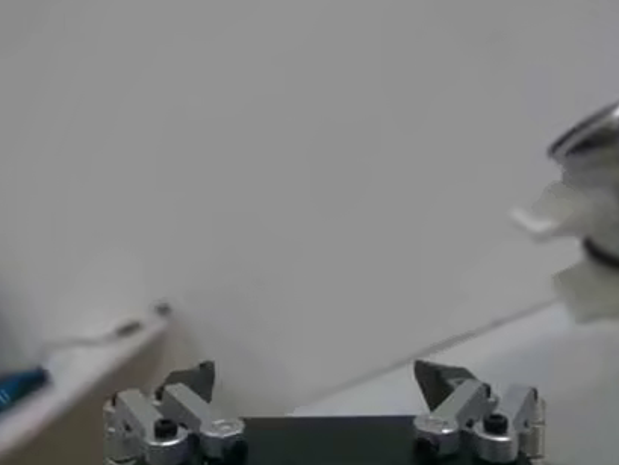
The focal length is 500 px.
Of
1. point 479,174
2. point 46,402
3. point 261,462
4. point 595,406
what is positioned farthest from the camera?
point 479,174

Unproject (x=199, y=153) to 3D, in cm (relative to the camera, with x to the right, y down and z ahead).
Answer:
(-15.4, -10.8, 68.8)

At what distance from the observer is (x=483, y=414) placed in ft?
0.572

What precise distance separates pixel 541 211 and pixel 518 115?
1.169ft

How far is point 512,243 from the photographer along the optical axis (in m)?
0.642

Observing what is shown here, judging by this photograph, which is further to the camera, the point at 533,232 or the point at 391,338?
the point at 391,338

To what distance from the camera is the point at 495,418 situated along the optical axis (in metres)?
0.160

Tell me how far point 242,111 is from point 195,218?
0.163m

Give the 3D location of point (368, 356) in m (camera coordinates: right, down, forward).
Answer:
(0.081, 0.172, 0.687)

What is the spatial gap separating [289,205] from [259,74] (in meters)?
0.174

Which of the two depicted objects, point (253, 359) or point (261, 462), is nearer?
point (261, 462)

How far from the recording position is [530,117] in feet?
2.033

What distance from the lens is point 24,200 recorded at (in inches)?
29.27

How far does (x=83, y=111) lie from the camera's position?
70.4cm

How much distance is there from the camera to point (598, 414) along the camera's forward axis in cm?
40.8

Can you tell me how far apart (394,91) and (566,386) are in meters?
0.386

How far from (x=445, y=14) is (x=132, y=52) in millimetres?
409

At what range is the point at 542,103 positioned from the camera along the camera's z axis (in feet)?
2.018

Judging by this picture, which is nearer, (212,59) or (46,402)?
(46,402)

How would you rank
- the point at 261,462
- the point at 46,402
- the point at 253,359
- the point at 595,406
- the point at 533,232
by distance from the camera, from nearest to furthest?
the point at 261,462
the point at 533,232
the point at 595,406
the point at 46,402
the point at 253,359

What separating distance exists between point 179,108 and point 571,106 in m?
0.497

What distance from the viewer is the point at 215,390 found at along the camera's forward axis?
72.7 cm

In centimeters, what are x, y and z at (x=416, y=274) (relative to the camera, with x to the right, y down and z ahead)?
(14.2, 5.7, 66.5)
